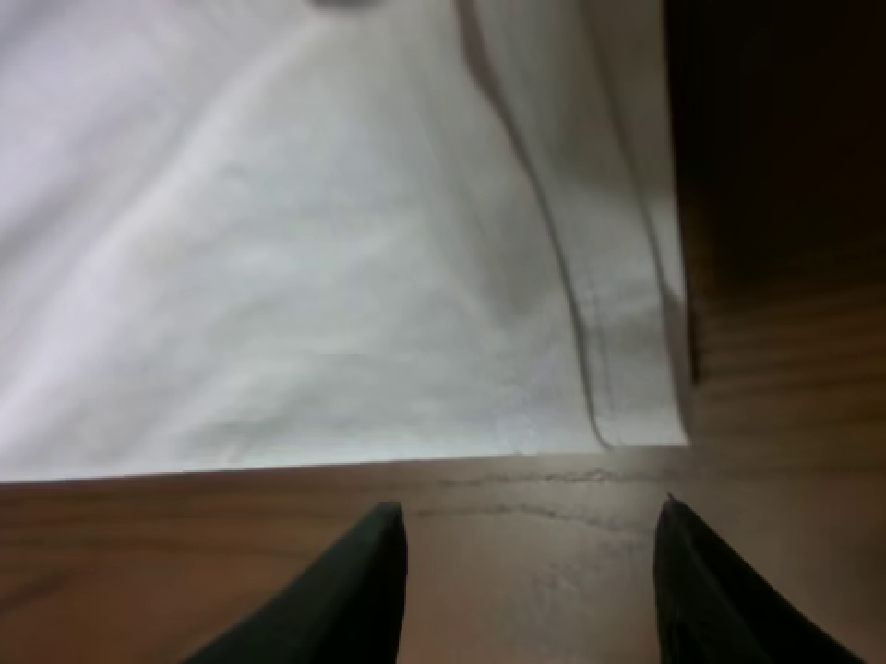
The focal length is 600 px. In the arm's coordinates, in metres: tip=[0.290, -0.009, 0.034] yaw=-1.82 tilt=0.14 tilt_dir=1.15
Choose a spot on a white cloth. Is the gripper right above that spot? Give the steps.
White cloth: at (312, 246)
Where the gripper would land: (561, 396)
Offset right in the picture: about -0.056 m
Offset up in the picture: about 0.033 m
Picture right, in the arm's axes = (cos(yaw), sin(yaw)) = (cos(-1.82), sin(-1.82)) = (-0.247, -0.969)
Picture up, in the arm's axes = (-sin(yaw), cos(yaw)) = (0.969, -0.247)
Move = offset right * picture right + offset up * picture up = -0.056 * (-0.247, -0.969) + 0.033 * (0.969, -0.247) = (0.046, 0.046) m
Goal = tip + move = (0.290, -0.009) + (0.046, 0.046) = (0.336, 0.037) m
Length of the move = sqrt(0.046^2 + 0.046^2) = 0.065 m
Lined up (within 0.02 m)? 0.065 >= 0.02, so no
